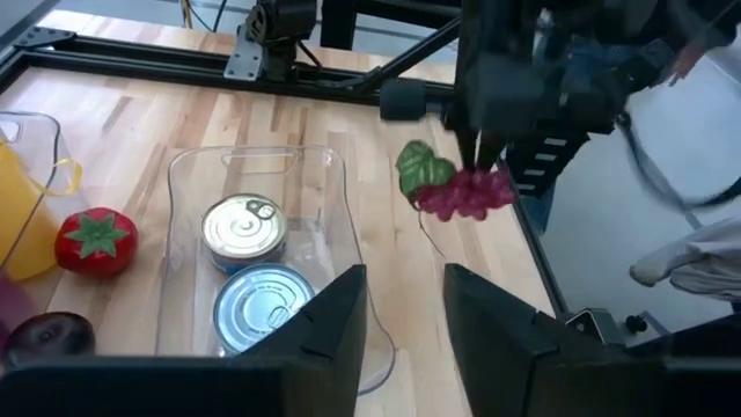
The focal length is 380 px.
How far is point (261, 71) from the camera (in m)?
0.62
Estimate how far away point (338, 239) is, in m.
0.46
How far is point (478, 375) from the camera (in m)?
0.08
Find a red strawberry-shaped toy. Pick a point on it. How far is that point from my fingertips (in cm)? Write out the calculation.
Where the fingertips would meet: at (408, 277), depth ≈ 11.0 cm
Red strawberry-shaped toy: at (98, 235), depth ≈ 34.5 cm
Ahead = object depth - fingertip depth = 34.5 - 11.0 = 23.5 cm
Right of the fingertips ≈ -26.5 cm
Down from the fingertips ≈ 0.3 cm
Distance = √(ahead² + right² + down²) = √(23.5² + (-26.5)² + 0.3²) = 35.4 cm
